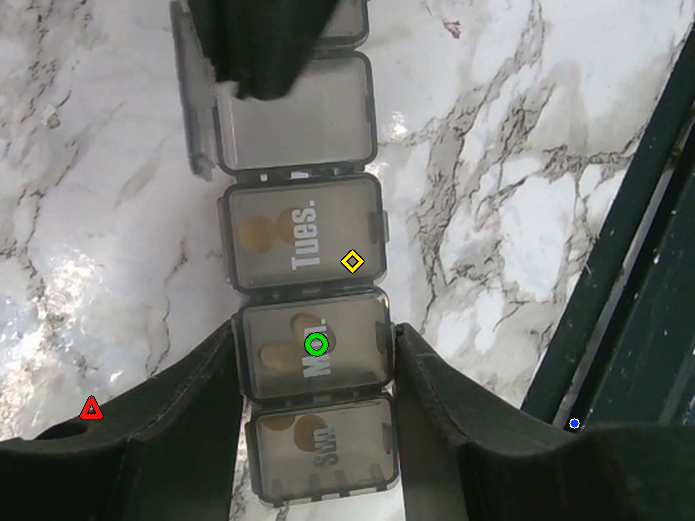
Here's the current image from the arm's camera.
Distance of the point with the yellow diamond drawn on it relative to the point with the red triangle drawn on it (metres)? 0.110 m
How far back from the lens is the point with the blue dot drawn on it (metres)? 0.245 m
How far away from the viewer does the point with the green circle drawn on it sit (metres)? 0.130 m
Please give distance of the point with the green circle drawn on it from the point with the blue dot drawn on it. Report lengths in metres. 0.172 m
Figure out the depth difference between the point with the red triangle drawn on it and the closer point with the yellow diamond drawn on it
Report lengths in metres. 0.045 m
